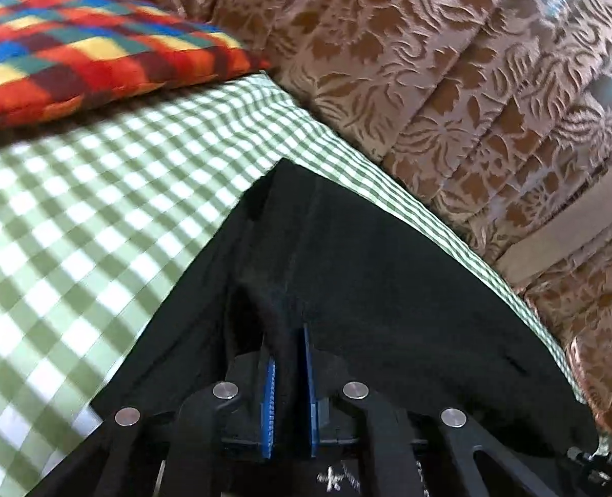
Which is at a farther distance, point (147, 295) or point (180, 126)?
point (180, 126)

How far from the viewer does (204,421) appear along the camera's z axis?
0.208ft

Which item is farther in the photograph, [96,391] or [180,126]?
[180,126]

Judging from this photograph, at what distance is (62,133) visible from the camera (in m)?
0.18

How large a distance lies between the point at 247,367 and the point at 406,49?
456 millimetres

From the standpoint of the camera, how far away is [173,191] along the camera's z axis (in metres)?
0.23

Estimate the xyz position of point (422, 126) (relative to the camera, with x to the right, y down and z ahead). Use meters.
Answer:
(0.181, -0.188, 0.443)

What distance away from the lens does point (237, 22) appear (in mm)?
441

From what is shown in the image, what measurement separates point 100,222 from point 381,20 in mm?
429

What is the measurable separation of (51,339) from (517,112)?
0.56m

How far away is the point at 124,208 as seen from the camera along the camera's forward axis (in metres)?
0.18

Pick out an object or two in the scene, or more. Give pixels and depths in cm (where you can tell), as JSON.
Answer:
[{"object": "multicoloured checked cushion", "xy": [83, 48], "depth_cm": 18.8}, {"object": "black pants", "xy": [375, 269]}, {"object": "green-checked bedsheet", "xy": [37, 228], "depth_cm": 13.0}]

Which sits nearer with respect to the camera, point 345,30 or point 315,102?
point 345,30

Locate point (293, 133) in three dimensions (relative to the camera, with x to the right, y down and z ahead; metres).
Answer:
(-0.016, -0.155, 0.409)

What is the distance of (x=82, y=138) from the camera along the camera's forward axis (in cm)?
19.6

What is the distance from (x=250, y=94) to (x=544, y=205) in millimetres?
503

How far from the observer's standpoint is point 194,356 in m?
0.14

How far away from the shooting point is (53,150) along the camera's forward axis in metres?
0.17
